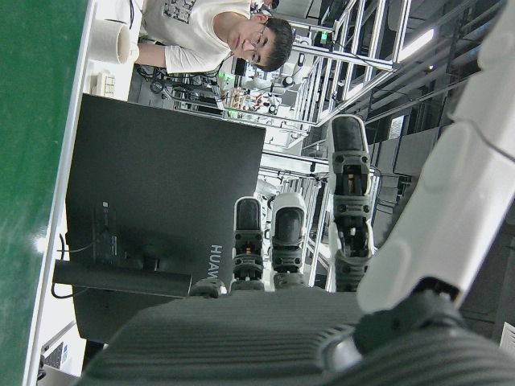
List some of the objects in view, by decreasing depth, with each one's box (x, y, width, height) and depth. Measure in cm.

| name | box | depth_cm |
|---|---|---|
| white paper roll | [89, 19, 42, 45] | 75.3 |
| black computer monitor | [66, 95, 199, 248] | 60.8 |

